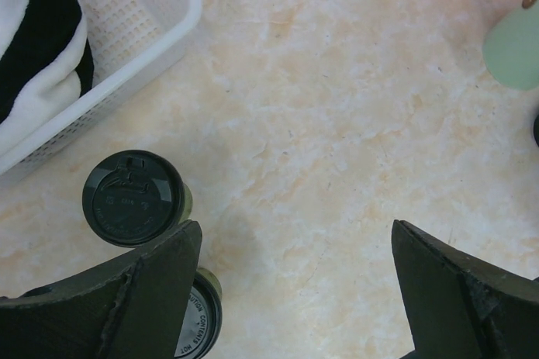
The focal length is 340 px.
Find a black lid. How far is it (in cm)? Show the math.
Position in the image: (133, 198)
Edge pixels: (86, 219), (179, 173)
Apparent size = sqrt((179 - 86)**2 + (219 - 173)**2) = 104 px
Physical size ~ 8.8 cm
Depth = focal length * physical size / apparent size = 340 * 8.8 / 104 = 28.8 cm
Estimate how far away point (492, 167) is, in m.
0.445
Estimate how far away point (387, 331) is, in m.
0.415
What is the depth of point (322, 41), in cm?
44.8
